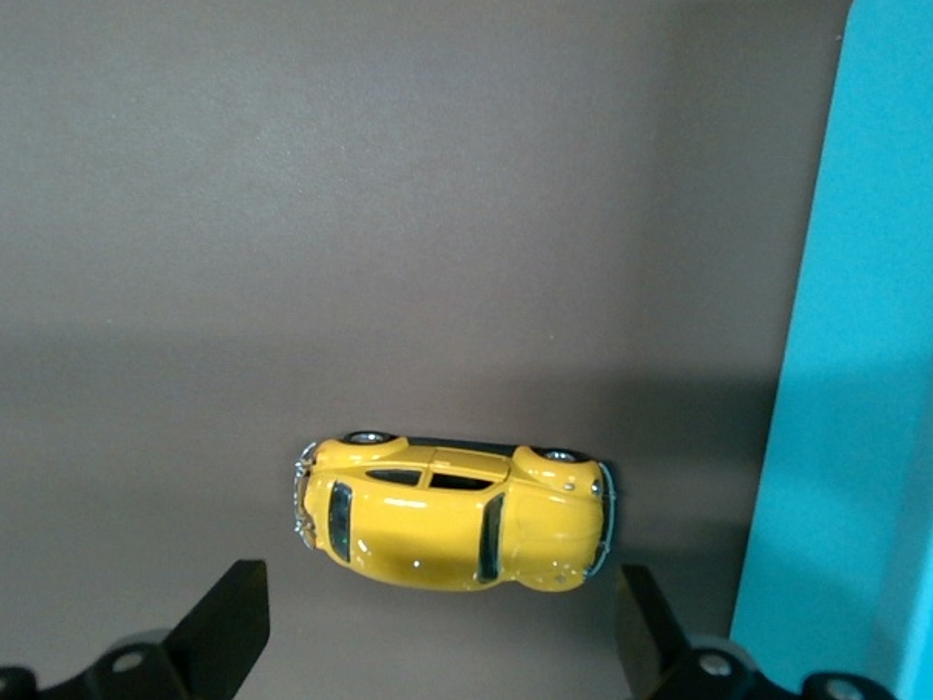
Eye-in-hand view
Input: wrist cam says up or down from the gripper axis for the yellow beetle car? Return JSON.
Output: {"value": "up"}
Input: If the end effector travels 3 cm straight along where it's pointed, does it stop short of the yellow beetle car? Return JSON.
Output: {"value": false}
Input: How far do I need to slide sideways to line up with the yellow beetle car? Measure in cm. Return JSON. Count left as positive.
Output: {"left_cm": 0.3}
